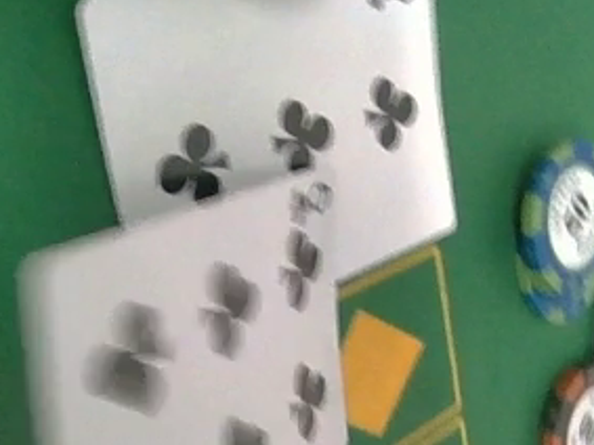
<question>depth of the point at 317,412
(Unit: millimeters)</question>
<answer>~155 millimeters</answer>
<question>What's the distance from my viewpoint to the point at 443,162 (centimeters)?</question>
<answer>~19.3 centimeters</answer>
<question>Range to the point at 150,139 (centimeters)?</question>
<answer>~14.1 centimeters</answer>
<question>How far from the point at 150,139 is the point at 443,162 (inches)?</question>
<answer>~3.1 inches</answer>
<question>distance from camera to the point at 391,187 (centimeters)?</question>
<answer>~18.1 centimeters</answer>
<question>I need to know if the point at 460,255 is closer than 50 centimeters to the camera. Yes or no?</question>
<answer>yes</answer>
